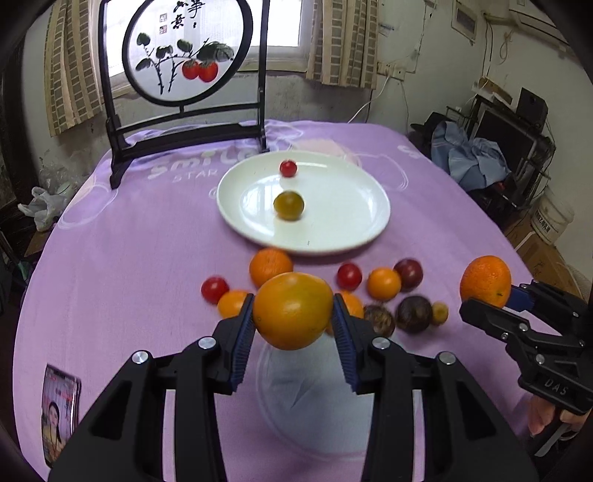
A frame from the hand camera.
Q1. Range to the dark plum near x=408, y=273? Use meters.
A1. 0.236 m

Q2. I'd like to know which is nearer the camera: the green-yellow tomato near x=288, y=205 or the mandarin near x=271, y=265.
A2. the mandarin

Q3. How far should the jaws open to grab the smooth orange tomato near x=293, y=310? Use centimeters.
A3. 3.7 cm

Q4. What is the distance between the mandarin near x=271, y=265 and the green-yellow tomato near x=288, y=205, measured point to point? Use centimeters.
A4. 10.6 cm

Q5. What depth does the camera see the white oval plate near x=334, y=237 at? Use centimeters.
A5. 29.6 cm

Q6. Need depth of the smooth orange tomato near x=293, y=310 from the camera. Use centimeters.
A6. 9.5 cm

